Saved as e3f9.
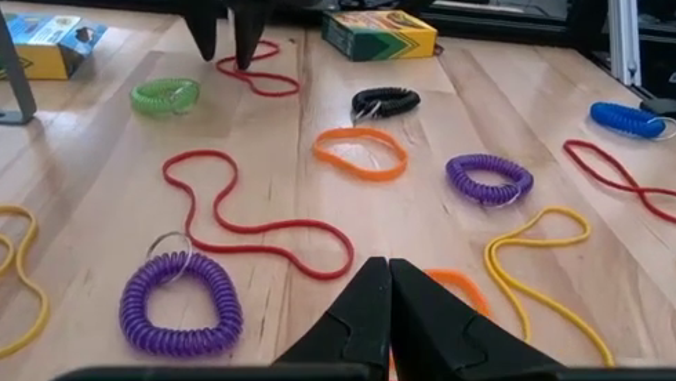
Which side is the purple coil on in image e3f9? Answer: left
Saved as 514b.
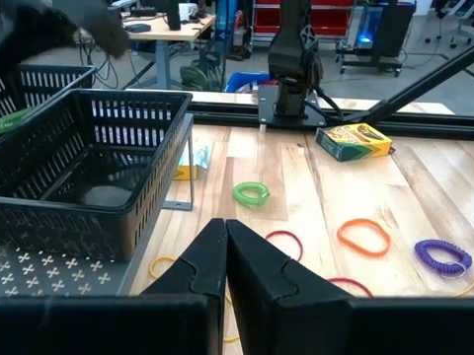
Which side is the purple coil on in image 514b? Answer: right
